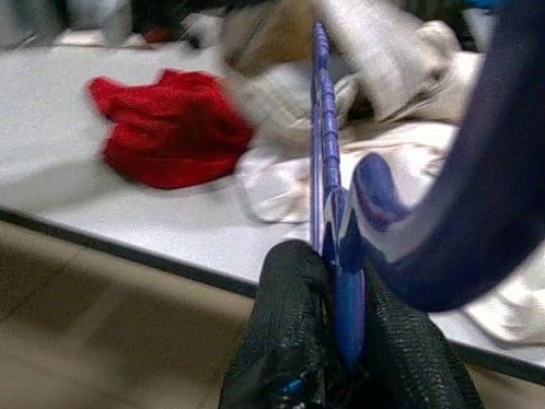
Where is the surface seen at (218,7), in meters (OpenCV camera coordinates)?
(-0.033, -0.119, 0.274)

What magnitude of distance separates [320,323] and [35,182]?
394 millimetres

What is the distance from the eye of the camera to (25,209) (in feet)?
1.191

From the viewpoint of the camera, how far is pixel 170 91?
44.0 cm

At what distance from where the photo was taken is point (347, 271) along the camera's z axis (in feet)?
0.227

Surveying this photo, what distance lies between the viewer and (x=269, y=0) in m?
0.286

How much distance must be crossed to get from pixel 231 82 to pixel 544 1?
29.5cm

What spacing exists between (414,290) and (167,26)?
0.249m

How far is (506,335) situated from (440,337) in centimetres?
24.6

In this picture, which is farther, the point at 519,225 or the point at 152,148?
the point at 152,148

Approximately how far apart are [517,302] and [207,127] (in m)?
0.287

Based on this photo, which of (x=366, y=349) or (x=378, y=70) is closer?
(x=366, y=349)

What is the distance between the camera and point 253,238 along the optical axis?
1.100 ft

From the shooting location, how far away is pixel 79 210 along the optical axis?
0.363 metres

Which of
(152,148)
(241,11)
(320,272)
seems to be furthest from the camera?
(152,148)

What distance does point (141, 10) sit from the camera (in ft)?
0.824

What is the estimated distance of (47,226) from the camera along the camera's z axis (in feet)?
1.159

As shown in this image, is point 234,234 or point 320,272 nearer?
point 320,272

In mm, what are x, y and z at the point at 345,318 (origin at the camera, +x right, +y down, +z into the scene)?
(11, 18, 67)

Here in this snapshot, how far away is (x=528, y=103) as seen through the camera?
0.049 metres

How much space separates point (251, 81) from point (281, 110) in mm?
30

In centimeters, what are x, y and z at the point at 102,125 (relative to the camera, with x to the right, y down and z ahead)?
(-18.0, -8.3, 48.1)

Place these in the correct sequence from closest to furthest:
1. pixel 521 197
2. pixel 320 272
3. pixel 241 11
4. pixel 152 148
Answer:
pixel 521 197 < pixel 320 272 < pixel 241 11 < pixel 152 148
